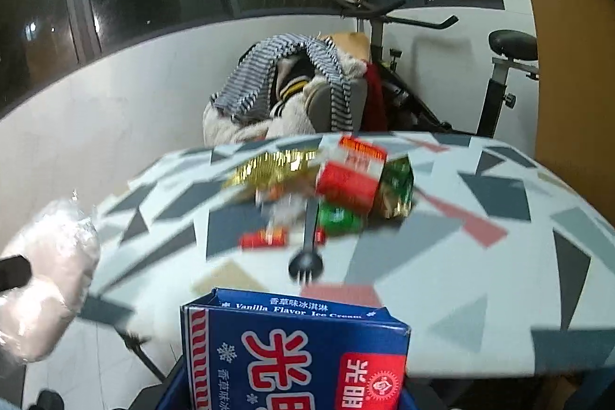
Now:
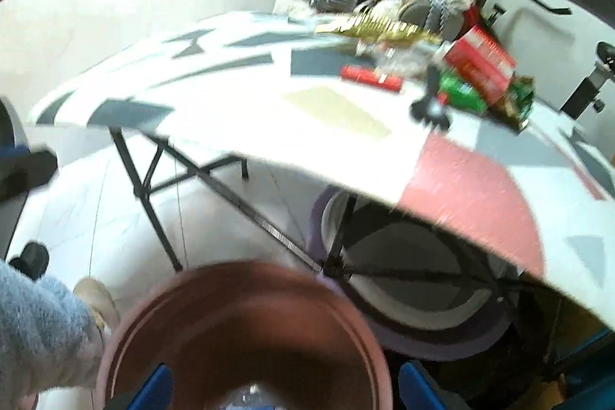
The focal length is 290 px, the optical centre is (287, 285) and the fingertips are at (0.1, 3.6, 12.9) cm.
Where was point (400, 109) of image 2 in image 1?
[283, 268]
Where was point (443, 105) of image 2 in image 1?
[318, 246]
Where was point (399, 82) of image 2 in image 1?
[283, 236]
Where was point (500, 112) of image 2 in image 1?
[380, 214]
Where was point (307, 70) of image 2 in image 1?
[218, 244]
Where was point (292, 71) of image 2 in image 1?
[208, 250]
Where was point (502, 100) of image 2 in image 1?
[378, 200]
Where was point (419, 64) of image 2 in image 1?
[300, 204]
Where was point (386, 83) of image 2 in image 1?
[274, 242]
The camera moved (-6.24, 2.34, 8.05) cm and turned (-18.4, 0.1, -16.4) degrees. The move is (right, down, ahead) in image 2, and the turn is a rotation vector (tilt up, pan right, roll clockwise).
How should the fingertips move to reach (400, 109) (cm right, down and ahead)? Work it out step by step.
Match in image 1: (283, 268)
Lens distortion: too large to triangulate
Depth ≈ 15.5 cm
Right of the camera ≈ 7.5 cm
Down from the camera ≈ -11.7 cm
From the fingertips = (right, down, depth) - fingertips = (7.5, -11.7, 15.5) - (0.1, 3.6, 12.9) = (7.4, -15.3, 2.6) cm
Between the fingers? no
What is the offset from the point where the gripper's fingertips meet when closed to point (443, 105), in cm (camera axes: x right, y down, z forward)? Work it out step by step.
Match in image 1: (318, 246)
Lens distortion: too large to triangulate
Depth ≈ 16.0 cm
Right of the camera ≈ 11.6 cm
Down from the camera ≈ -13.3 cm
From the fingertips = (right, down, depth) - fingertips = (11.6, -13.3, 16.0) - (0.1, 3.6, 12.9) = (11.5, -16.9, 3.1) cm
Between the fingers? no
